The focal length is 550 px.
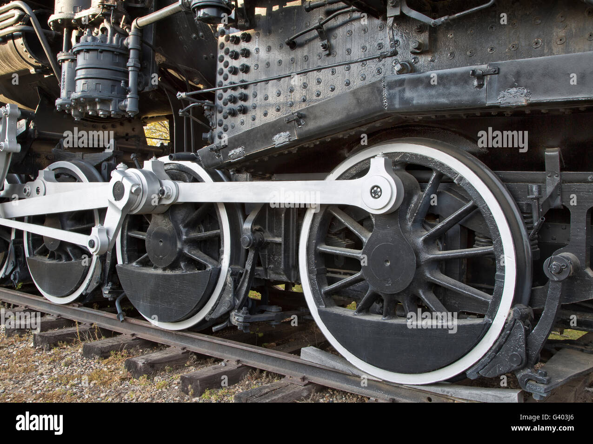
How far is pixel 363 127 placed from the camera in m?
3.01

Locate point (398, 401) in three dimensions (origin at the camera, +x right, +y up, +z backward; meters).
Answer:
(0.55, -0.97, -2.97)

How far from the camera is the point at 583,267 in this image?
2.54 m

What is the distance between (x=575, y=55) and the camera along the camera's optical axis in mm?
2283

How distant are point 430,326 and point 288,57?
188 centimetres

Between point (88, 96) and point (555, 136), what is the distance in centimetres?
348

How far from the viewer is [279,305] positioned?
5156 mm

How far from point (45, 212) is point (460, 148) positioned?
3.66 meters

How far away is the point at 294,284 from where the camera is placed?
4523mm

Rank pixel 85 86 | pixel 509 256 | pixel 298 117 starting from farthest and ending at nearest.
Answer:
pixel 85 86 → pixel 298 117 → pixel 509 256

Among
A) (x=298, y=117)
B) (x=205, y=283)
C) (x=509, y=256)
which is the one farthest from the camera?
(x=205, y=283)

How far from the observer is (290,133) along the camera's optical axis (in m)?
3.22

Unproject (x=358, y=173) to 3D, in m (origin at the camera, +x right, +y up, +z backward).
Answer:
(0.37, 0.29, -3.22)

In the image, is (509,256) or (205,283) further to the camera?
(205,283)

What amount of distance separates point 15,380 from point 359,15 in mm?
3347

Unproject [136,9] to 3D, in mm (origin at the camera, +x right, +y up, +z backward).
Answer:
(-1360, 1815, -4684)

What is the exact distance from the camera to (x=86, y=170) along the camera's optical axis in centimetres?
523

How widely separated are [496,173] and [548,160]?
0.26m

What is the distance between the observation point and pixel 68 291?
512 cm

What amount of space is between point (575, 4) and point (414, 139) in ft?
3.14

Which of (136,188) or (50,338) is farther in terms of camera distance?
(50,338)

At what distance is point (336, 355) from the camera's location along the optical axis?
3419 mm

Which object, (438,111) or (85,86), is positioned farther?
(85,86)
